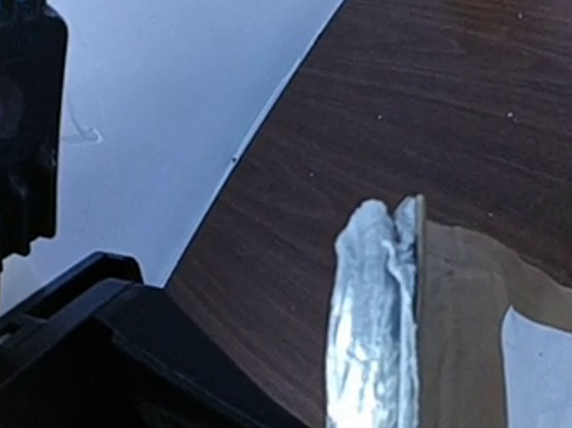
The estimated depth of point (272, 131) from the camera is 0.639m.
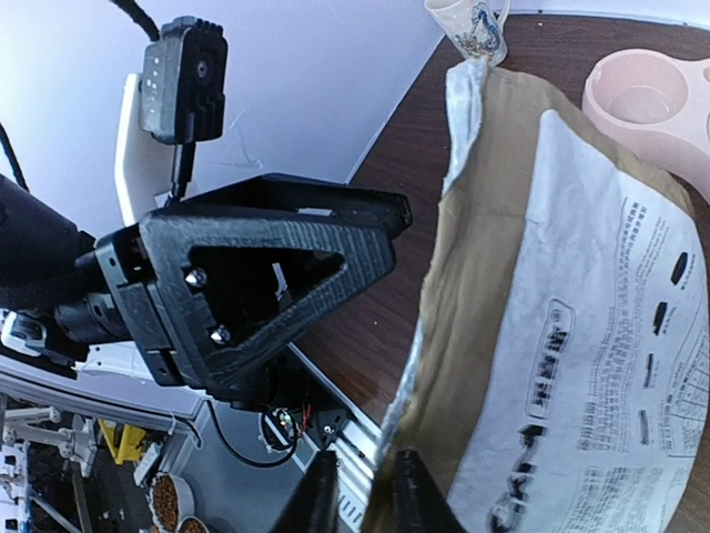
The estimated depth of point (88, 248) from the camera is 0.164m.
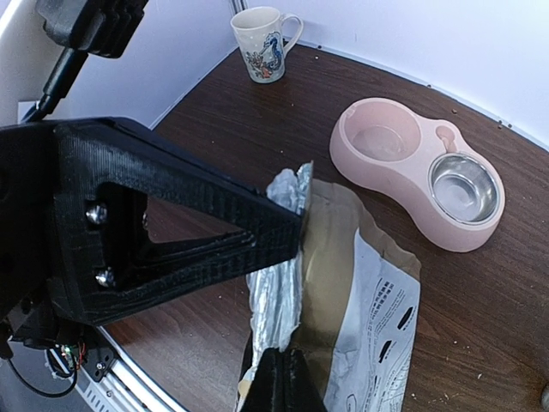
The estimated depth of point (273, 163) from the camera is 0.474m.
